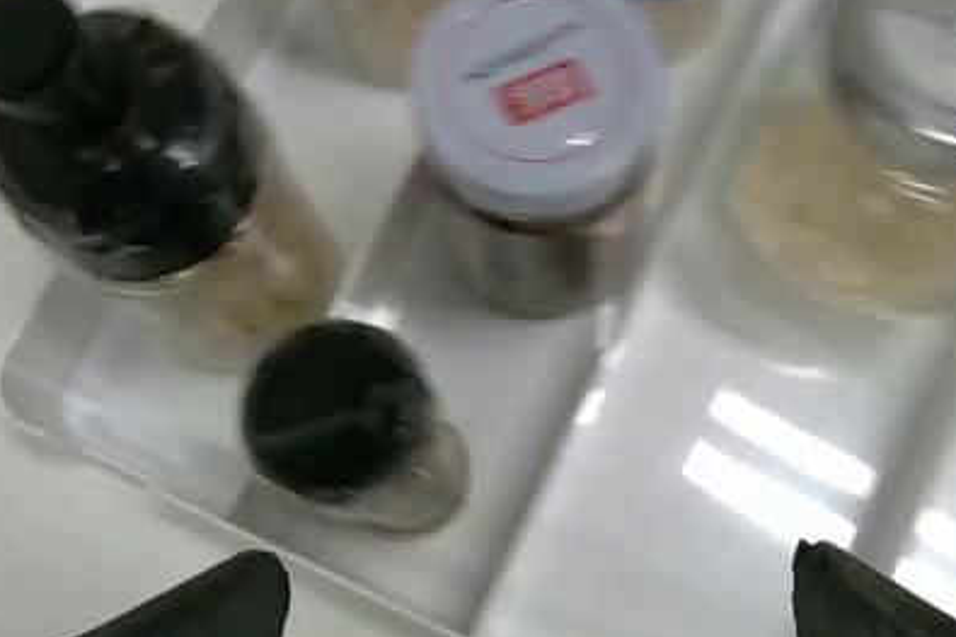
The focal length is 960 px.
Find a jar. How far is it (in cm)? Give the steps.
Pixel: (536, 95)
Opposite edges: (424, 142), (657, 142)
Size in the image = 657 - 424 = 233 px
Real size: about 5.4 cm
Distance = focal length * real size / size in the image = 960 * 5.4 / 233 = 22.2 cm
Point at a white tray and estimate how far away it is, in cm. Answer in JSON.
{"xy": [707, 422], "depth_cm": 31.0}
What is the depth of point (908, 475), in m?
0.306
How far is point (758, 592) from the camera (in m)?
0.300
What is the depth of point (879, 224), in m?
0.262
